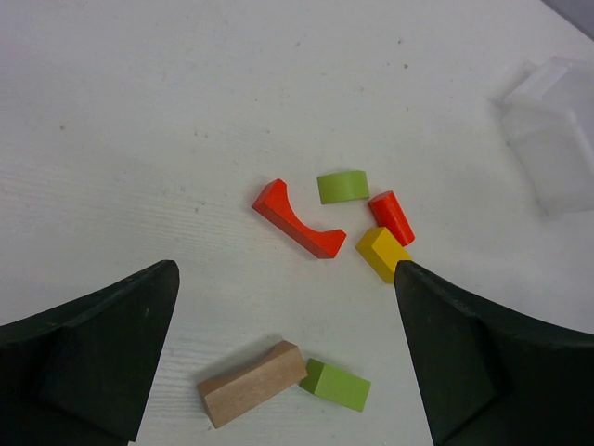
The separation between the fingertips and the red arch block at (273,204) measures 5.2 inches.
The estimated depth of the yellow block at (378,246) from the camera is 12.4 inches.
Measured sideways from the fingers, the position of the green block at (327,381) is 1.1 inches to the right.
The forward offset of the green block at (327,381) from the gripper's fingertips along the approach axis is 0.7 inches.
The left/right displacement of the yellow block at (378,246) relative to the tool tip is 2.9 inches to the right.
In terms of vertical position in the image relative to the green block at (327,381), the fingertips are further up.
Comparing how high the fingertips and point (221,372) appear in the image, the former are higher.
